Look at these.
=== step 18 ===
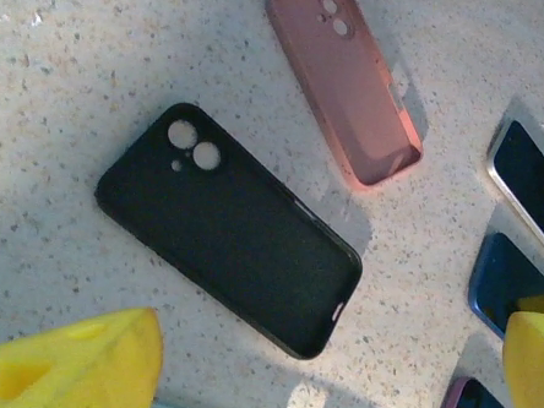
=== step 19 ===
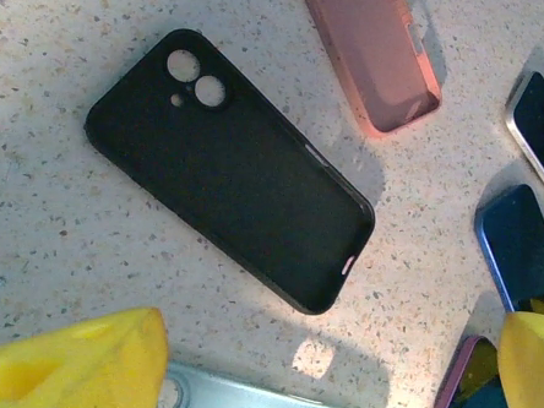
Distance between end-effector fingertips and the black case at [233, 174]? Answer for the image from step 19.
15.4 centimetres

